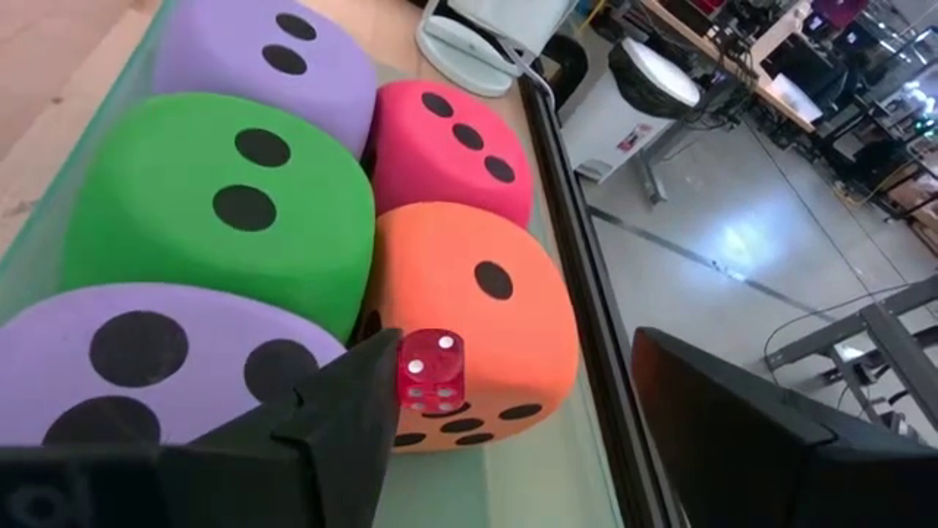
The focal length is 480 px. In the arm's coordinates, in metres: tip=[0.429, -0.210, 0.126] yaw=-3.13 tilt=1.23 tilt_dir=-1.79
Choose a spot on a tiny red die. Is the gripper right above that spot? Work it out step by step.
Tiny red die: pixel (433, 371)
Going straight down, the gripper lands at: (444, 416)
Error right in the image ≈ -0.018 m
Error up in the image ≈ -0.009 m, ignoring height (the point only appears above the landing spot because of the viewpoint)
Image right, in the arm's axes = (cos(yaw), sin(yaw)) = (cos(-3.13), sin(-3.13)) = (-1.000, -0.012)
Image up, in the arm's axes = (-sin(yaw), cos(yaw)) = (0.012, -1.000)
Move = error right × image right + error up × image up = -0.018 × (-1.000, -0.012) + (-0.009) × (0.012, -1.000) = (0.018, 0.009) m
New position = tip + move = (0.429, -0.210) + (0.018, 0.009) = (0.447, -0.201) m
Distance to move = √(0.018² + 0.009²) = 0.02012 m
Lined up (within 0.02 m)? 0.02012 ≥ 0.02, so no
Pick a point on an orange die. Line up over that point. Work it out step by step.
Orange die: pixel (484, 317)
Going straight down, the gripper lands at: (444, 416)
Error right in the image ≈ 0.012 m
Error up in the image ≈ 0.039 m
Image right, in the arm's axes = (cos(yaw), sin(yaw)) = (cos(-3.13), sin(-3.13)) = (-1.000, -0.012)
Image up, in the arm's axes = (-sin(yaw), cos(yaw)) = (0.012, -1.000)
Move = error right × image right + error up × image up = 0.012 × (-1.000, -0.012) + 0.039 × (0.012, -1.000) = (-0.012, -0.039) m
New position = tip + move = (0.429, -0.210) + (-0.012, -0.039) = (0.417, -0.249) m
Distance to move = √((-0.012)² + (-0.039)²) = 0.041 m
Lined up before moving (within 0.02 m)? 0.041 ≥ 0.02, so no
